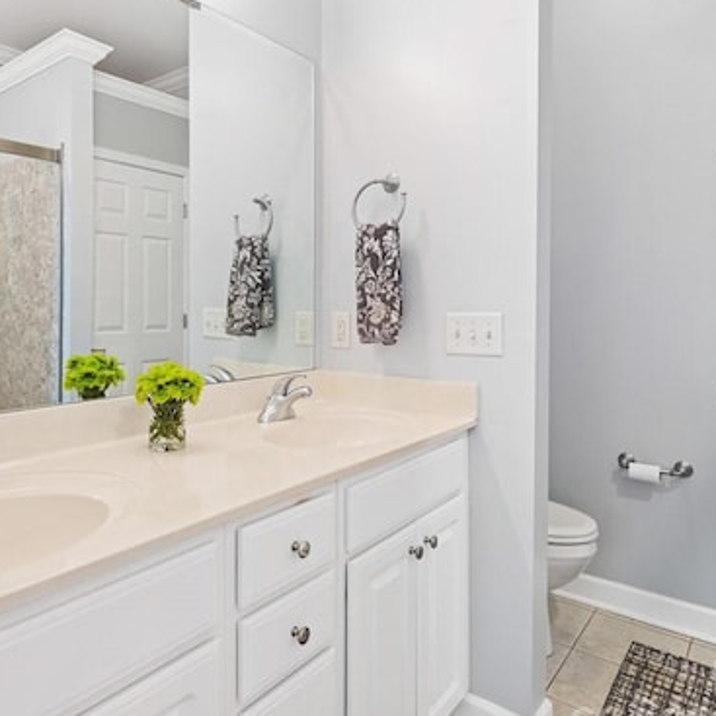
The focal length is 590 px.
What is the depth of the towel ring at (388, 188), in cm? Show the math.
Edges: (351, 203), (406, 203)
True span ~ 16.6 cm
Span in the image = 406 - 351 = 55 px
Distance from the camera = focal length * true span / span in the image = 590 * 16.6 / 55 = 178.1 cm
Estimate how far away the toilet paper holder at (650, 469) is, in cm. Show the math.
Edges: (616, 462), (693, 473)
True span ~ 28.0 cm
Span in the image = sqrt((693 - 616)**2 + (473 - 462)**2) = 78 px
Distance from the camera = focal length * true span / span in the image = 590 * 28.0 / 78 = 211.8 cm
